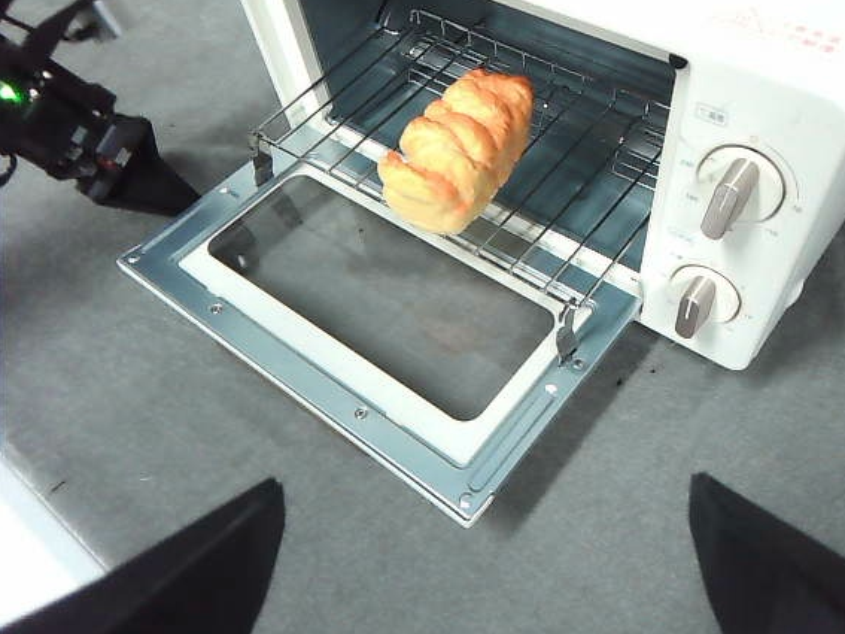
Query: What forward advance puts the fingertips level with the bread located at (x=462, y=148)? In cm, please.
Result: 26.3
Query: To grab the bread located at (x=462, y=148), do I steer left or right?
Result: left
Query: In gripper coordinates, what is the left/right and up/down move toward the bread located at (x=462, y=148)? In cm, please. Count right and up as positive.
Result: -1.3, 3.6
